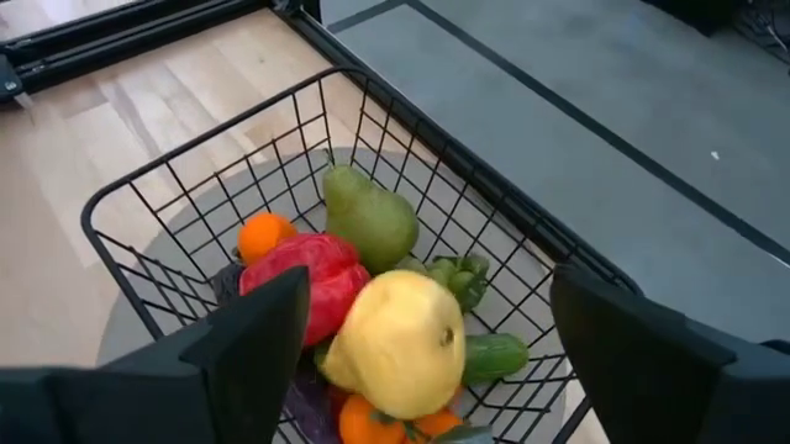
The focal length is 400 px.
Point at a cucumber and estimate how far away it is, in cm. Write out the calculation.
Position in the image: (498, 352)
Edge pixels: (493, 335), (497, 379)
Size in pixels = √((497 - 493)² + (379 - 335)²) = 44 px
True size ≈ 3.2 cm
Distance from the camera = focal length · true size / size in pixels = 400 · 3.2 / 44 = 29.1 cm
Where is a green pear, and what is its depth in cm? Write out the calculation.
Position in the image: (372, 217)
Edge pixels: (325, 176), (406, 253)
Size in pixels = √((406 - 325)² + (253 - 176)²) = 112 px
True size ≈ 8.7 cm
Distance from the camera = focal length · true size / size in pixels = 400 · 8.7 / 112 = 31.1 cm
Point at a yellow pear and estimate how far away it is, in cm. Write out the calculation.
Position in the image: (393, 359)
Edge pixels: (373, 403), (439, 285)
Size in pixels = √((439 - 373)² + (403 - 285)²) = 135 px
True size ≈ 7.6 cm
Distance from the camera = focal length · true size / size in pixels = 400 · 7.6 / 135 = 22.5 cm
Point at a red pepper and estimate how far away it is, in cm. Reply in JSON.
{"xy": [322, 252], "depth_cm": 24.8}
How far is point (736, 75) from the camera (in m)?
1.89
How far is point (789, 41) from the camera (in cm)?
200.8
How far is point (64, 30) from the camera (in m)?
0.46
